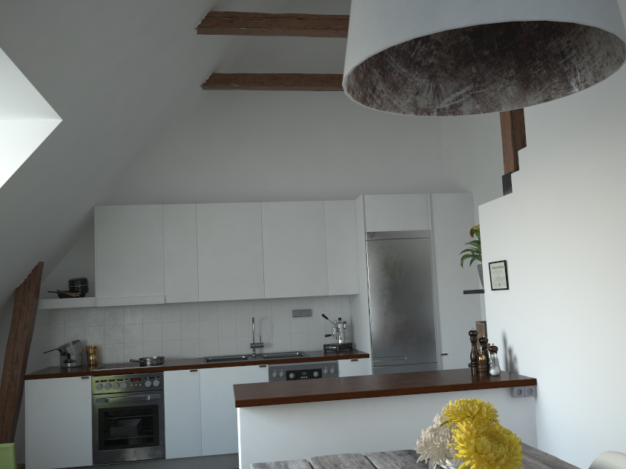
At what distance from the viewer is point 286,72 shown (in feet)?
22.5

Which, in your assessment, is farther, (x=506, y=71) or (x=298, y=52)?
(x=298, y=52)

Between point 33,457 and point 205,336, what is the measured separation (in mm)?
1799

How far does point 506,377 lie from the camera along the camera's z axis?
3.77m

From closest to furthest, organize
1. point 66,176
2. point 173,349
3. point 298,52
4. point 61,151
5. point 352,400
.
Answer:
point 352,400 < point 61,151 < point 66,176 < point 173,349 < point 298,52

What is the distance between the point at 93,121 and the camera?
4.54m

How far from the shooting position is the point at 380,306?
5.93 meters

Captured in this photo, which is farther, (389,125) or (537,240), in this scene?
(389,125)

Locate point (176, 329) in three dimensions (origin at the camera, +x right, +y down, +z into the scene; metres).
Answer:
(-1.33, 0.92, 6.42)

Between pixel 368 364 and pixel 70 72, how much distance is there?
353cm

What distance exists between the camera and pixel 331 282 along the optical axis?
20.4 ft

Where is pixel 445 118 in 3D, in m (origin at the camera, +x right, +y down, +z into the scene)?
(1.39, -1.23, 6.88)

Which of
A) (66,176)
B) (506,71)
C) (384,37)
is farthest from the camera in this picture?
(66,176)

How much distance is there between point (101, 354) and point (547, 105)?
4.69 m

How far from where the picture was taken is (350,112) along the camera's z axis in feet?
22.6

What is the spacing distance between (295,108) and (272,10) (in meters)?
1.00

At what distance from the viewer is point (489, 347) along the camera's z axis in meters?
3.93

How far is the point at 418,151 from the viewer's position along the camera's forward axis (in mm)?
6953

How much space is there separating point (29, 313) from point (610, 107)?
4.83m

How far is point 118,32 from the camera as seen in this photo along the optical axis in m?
3.87

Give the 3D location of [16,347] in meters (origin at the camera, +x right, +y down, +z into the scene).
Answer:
(-2.50, 0.95, 5.63)

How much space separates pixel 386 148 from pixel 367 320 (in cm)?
197

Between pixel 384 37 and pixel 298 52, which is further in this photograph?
pixel 298 52
